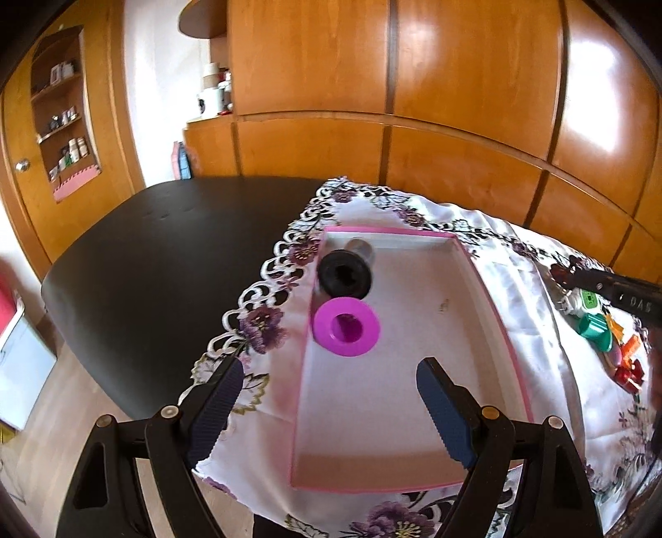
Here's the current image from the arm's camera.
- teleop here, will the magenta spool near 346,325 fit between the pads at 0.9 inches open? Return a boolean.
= false
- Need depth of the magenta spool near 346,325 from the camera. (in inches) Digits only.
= 8.8
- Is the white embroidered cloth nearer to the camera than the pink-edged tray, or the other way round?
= pink-edged tray
